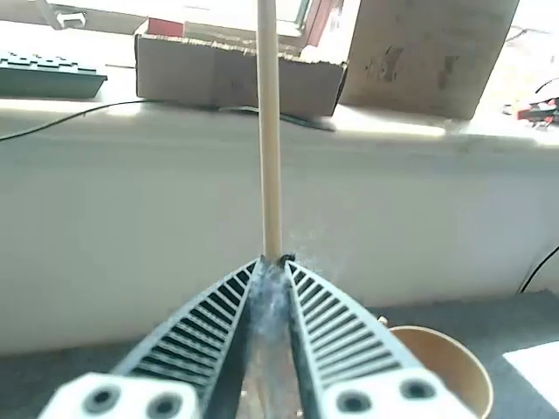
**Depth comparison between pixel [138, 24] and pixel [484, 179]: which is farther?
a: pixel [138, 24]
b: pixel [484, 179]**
a

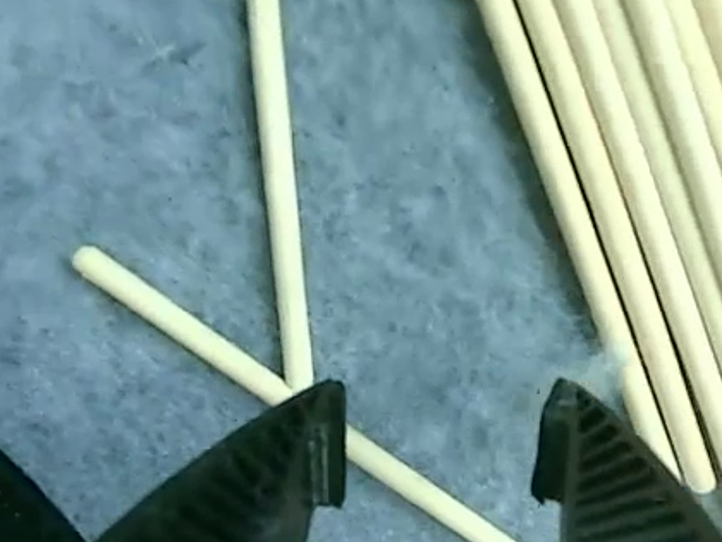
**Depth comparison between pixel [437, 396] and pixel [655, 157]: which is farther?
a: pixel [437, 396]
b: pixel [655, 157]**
a

